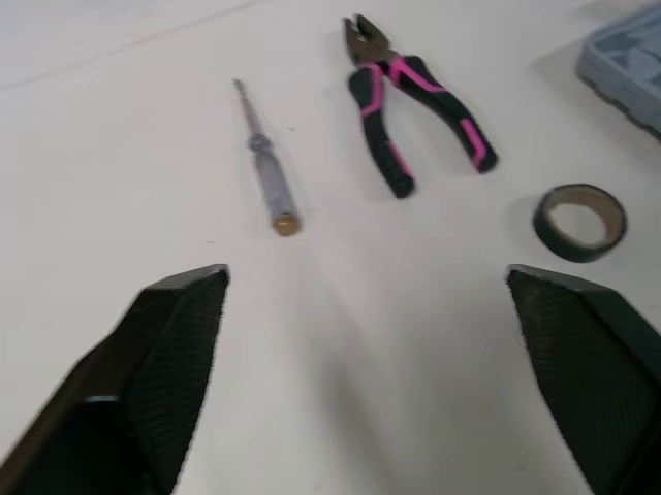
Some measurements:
[request] need width of the dark tape roll at (584, 195)
[metres]
[reply] 0.040
[request] depth from camera for the dark tape roll at (584, 195)
[metres]
[reply] 0.213
